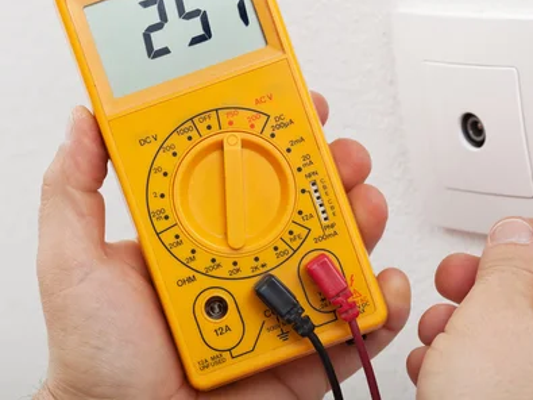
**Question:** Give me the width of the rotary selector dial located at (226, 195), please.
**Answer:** 0.048 metres

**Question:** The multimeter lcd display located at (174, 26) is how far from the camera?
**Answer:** 0.479 metres

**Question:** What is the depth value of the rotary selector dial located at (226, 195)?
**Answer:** 0.478 metres

